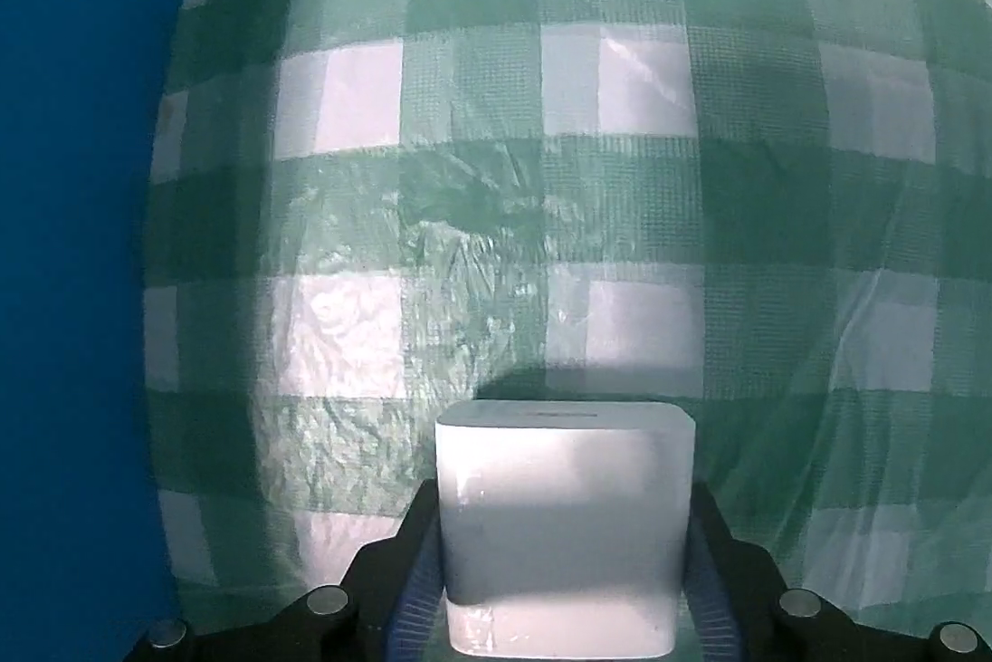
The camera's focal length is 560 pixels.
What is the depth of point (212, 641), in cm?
6.5
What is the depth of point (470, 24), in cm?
11.8
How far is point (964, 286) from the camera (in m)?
0.12
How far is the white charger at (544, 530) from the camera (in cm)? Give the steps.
Actual span ≈ 4.5 cm
Opposite edges: (441, 529), (686, 532)
Apparent span = √((686 − 441)² + (532 − 529)²) = 245 px
Depth = focal length × actual span ÷ apparent span = 560 × 4.5 ÷ 245 = 10.3 cm
